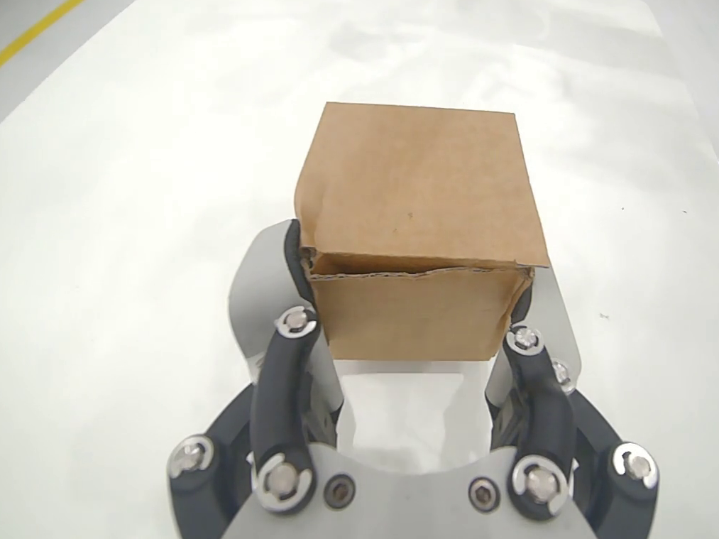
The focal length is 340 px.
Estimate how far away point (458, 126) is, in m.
0.134
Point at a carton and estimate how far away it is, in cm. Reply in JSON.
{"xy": [424, 242], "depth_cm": 10.3}
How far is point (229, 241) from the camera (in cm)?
21.2
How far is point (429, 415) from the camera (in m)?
0.172
